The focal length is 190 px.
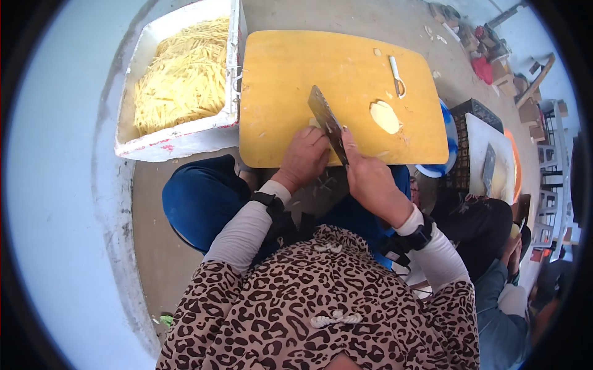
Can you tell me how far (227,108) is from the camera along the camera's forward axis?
40.2 cm

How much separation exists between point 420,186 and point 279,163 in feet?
2.198

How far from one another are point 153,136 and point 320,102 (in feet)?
1.436

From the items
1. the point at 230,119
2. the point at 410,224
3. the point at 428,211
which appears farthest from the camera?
the point at 428,211

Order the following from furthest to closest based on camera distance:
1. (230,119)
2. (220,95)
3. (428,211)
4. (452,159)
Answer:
(428,211), (452,159), (220,95), (230,119)

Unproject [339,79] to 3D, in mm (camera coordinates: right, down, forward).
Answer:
(106, -253, 423)

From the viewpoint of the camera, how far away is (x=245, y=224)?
0.287 meters

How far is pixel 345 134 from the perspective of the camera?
307 mm

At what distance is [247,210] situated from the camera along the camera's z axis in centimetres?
30.3

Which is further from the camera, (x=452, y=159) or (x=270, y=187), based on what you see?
(x=452, y=159)

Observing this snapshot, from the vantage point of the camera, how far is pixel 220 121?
15.96 inches

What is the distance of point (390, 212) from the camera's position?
0.249 m

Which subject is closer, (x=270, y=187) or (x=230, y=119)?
(x=270, y=187)

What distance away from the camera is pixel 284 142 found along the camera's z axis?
0.412 m

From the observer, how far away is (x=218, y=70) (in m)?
0.439

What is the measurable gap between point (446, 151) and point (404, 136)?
0.590ft

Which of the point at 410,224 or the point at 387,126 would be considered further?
the point at 387,126

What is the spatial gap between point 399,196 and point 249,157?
30.8cm

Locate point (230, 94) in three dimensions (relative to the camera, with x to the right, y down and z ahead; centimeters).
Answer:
(-16.2, -20.8, 40.3)

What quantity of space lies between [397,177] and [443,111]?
1.733 ft

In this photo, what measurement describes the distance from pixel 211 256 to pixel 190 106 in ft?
1.303

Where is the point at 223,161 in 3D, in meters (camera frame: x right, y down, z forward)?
(-0.207, -0.052, 0.500)

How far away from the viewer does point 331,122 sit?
33.9cm
